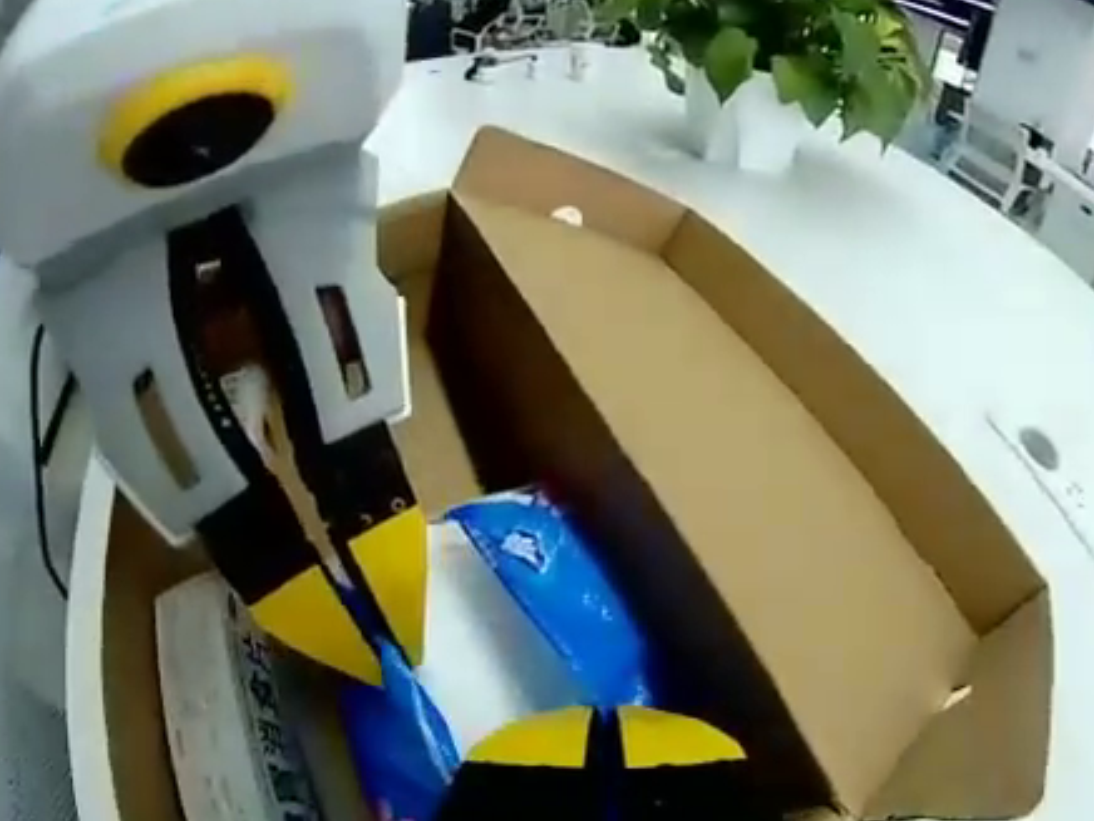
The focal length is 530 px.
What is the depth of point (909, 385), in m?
0.303
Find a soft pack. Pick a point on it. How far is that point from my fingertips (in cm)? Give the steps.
Where the fingertips would meet: pixel (647, 691), depth ≈ 12.8 cm
Soft pack: pixel (528, 611), depth ≈ 14.1 cm
Ahead = object depth - fingertip depth = 14.1 - 12.8 = 1.3 cm
Right of the fingertips ≈ -3.2 cm
Down from the fingertips ≈ -1.8 cm
Straight-line distance = √(ahead² + right² + down²) = √(1.3² + (-3.2)² + (-1.8)²) = 3.9 cm
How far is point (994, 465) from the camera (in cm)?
26.6
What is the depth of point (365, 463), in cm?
11.3
